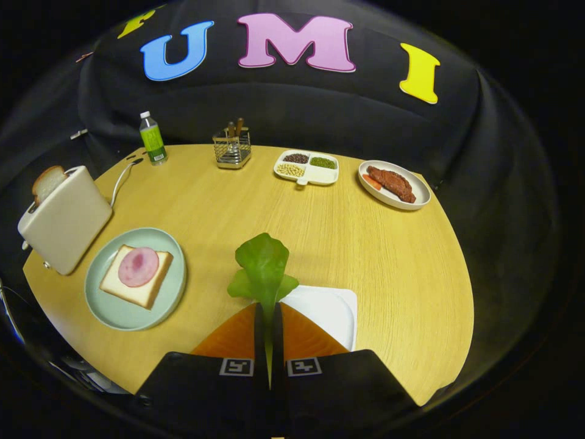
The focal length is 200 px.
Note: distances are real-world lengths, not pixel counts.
measured distance pixel (311,197) to pixel (379,147) - 425mm
distance from camera to pixel (379,147) - 639mm
closer to viewer pixel (311,197) vs pixel (166,283) - Pixel (166,283)
